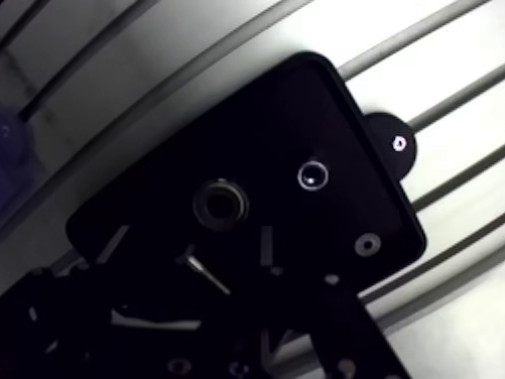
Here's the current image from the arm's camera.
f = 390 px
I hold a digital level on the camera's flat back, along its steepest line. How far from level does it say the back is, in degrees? 23
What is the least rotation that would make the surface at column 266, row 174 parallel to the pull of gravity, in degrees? 88
